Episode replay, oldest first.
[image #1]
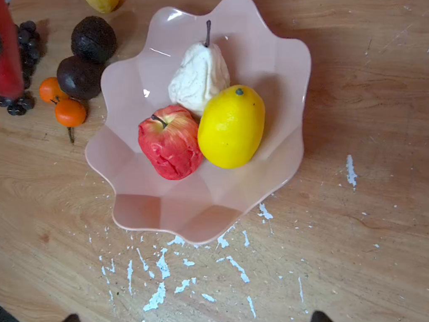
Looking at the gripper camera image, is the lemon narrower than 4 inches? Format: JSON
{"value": true}
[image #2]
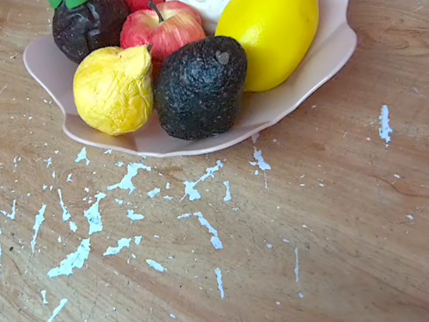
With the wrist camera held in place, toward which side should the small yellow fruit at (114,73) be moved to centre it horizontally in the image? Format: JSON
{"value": "right"}
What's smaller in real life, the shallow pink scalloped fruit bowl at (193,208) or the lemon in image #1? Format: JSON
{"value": "lemon"}
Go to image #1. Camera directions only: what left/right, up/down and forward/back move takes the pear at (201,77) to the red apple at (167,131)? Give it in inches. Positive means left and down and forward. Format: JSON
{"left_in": 1.3, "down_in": 1.9, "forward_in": 0.2}
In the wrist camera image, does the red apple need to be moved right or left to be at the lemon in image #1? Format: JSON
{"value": "right"}
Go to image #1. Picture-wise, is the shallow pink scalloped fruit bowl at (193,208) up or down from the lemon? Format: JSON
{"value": "down"}
